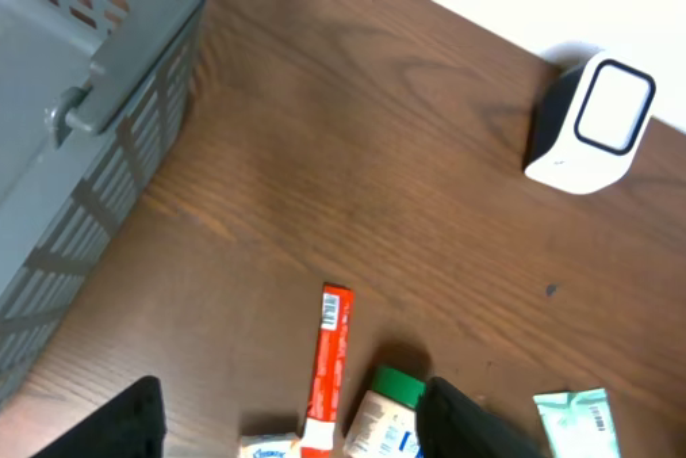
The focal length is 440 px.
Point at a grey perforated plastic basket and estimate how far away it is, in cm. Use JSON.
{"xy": [7, 157], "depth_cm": 39.4}
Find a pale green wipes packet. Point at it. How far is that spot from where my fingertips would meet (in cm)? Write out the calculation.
Where the fingertips would meet: pixel (284, 400), depth ~ 9.5 cm
Pale green wipes packet: pixel (575, 412), depth ~ 45.5 cm
Forward = object depth - fingertip depth = 45.5 - 9.5 = 36.0 cm
Right of the fingertips ~ 30.1 cm
Down from the fingertips ~ 14.2 cm
Distance = sqrt(forward**2 + right**2 + down**2) = sqrt(36.0**2 + 30.1**2 + 14.2**2) = 49.0 cm
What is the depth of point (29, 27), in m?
0.414
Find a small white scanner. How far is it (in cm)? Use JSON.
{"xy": [593, 114], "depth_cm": 43.9}
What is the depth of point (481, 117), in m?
0.498
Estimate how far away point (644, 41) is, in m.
0.466
